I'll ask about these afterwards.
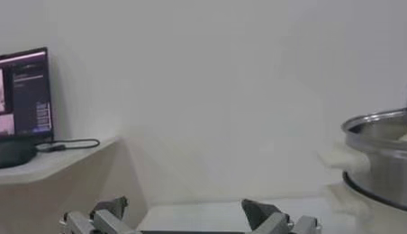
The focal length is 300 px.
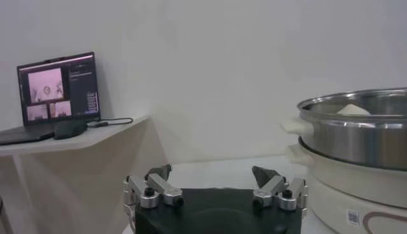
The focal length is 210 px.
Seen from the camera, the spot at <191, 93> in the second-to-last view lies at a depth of 29.4 in.
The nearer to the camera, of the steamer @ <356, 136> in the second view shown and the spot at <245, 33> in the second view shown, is the steamer @ <356, 136> in the second view shown.
